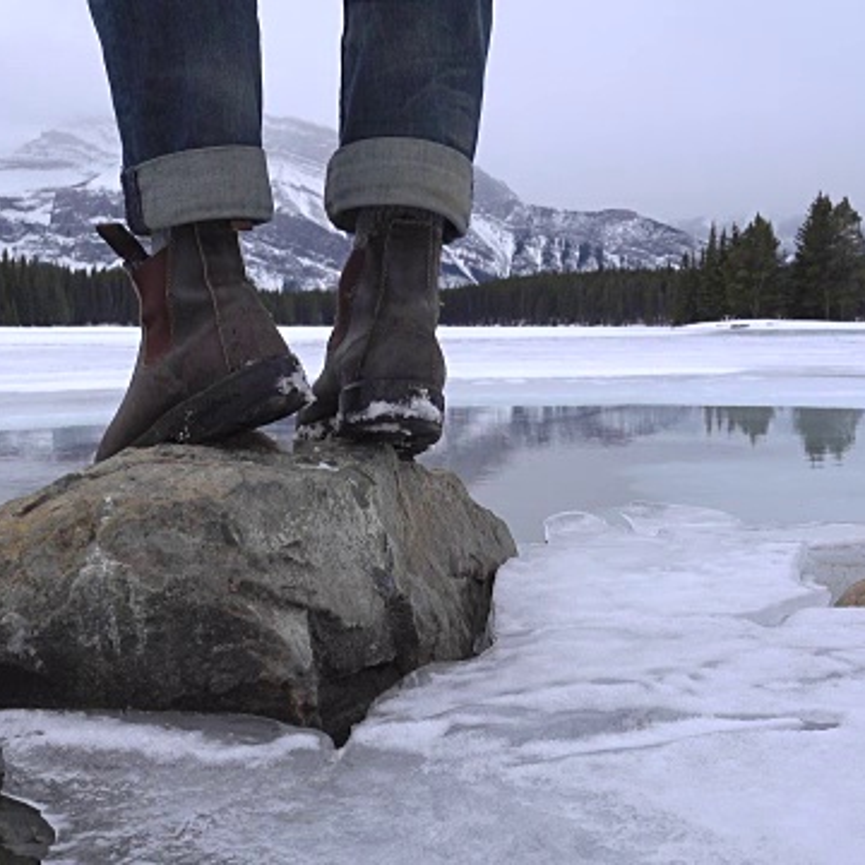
For the log: distance between the pair of boots at (x=255, y=364) and the rolled jeans cuff at (x=198, y=188)?
A) 6.2cm B) 13.4cm
Answer:
B
With the gripper opened to 40cm, will the pair of boots at (x=255, y=364) fit between the fingers?
A) No B) Yes
Answer:
B
